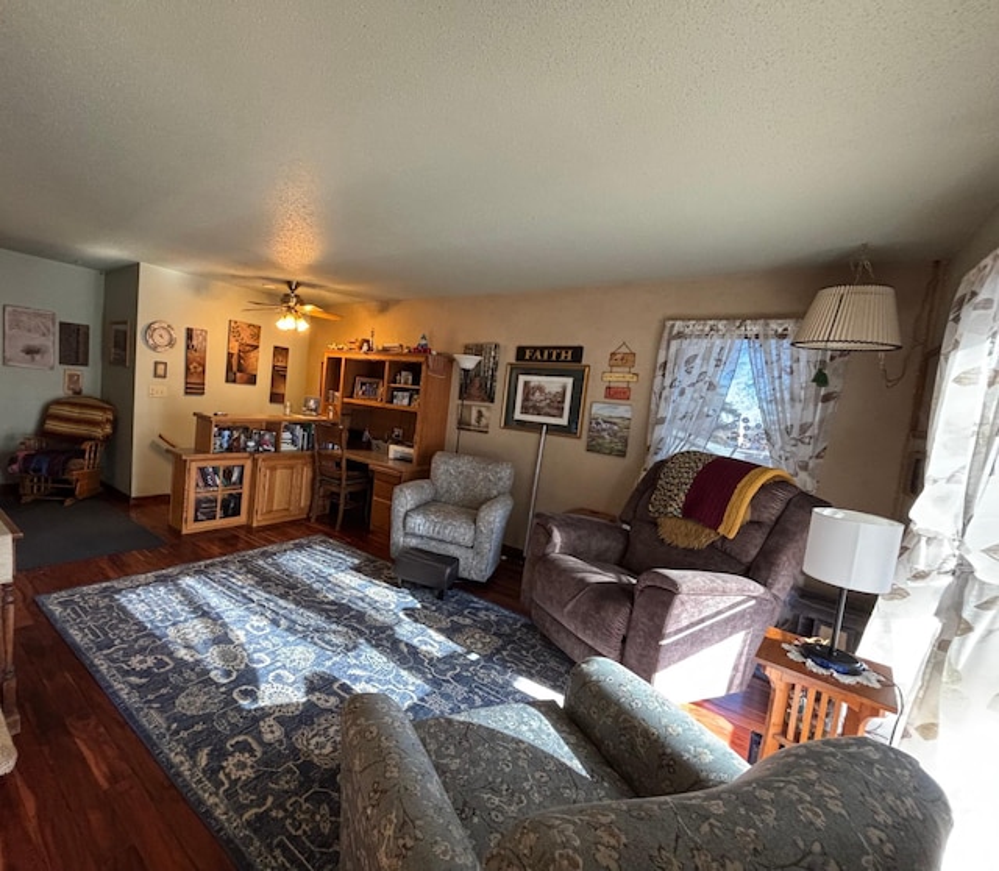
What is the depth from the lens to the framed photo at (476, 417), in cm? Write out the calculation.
Edges: (457, 416), (491, 416)
Real size parallel to the image plane ≈ 32.0 cm
Size in the image = 491 − 457 = 34 px
Focal length ≈ 460 px
Depth = focal length × real size / size in the image = 460 × 32.0 / 34 = 432.9 cm
